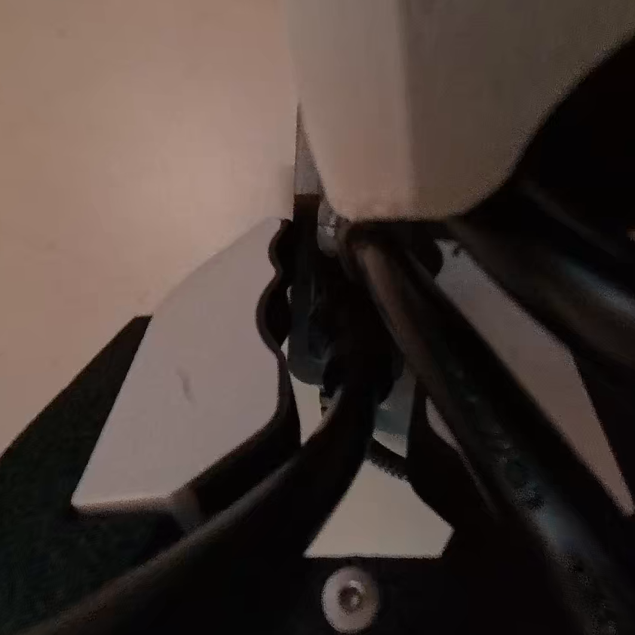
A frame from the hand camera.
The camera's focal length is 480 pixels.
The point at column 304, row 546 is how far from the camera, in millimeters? 64 mm
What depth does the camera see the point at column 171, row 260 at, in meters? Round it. 0.17 m
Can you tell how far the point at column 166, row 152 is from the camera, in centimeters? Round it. 15 cm
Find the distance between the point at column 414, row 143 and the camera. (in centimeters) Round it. 3 cm
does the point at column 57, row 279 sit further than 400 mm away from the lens no
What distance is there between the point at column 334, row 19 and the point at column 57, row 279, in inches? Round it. 7 in
